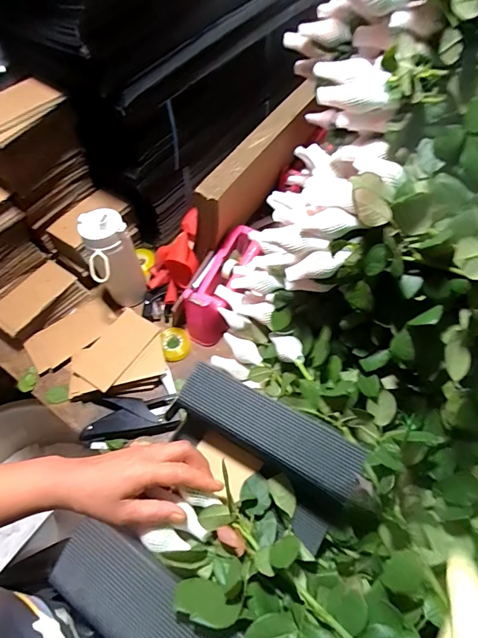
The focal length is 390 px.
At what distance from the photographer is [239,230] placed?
2.272ft

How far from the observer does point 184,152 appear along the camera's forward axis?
2.360ft

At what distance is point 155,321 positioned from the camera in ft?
2.36

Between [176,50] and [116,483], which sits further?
[176,50]

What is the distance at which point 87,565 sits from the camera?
38.7cm

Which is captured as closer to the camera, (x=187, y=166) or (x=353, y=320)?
(x=353, y=320)

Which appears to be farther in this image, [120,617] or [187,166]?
[187,166]

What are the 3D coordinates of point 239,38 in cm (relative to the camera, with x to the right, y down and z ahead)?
(0.2, -47.2, 66.2)

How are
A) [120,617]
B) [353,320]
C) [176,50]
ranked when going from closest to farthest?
[120,617], [353,320], [176,50]

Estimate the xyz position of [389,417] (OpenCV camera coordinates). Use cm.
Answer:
(19.1, 12.5, 50.0)

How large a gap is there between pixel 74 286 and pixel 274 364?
420 millimetres

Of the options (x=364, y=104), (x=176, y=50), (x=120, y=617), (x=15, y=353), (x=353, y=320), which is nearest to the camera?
(x=120, y=617)

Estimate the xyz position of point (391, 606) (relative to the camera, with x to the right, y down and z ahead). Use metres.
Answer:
(0.138, 0.260, 0.356)

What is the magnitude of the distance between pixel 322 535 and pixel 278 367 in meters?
0.22

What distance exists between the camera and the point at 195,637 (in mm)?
346

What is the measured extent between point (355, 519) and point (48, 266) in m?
0.67

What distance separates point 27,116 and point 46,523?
57.6cm

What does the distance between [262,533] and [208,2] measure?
727 millimetres

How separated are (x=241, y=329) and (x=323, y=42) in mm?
414

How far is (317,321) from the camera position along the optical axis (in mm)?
513

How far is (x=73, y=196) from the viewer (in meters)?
0.71

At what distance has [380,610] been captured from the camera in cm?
35.9

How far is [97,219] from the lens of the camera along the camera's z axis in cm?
60.9
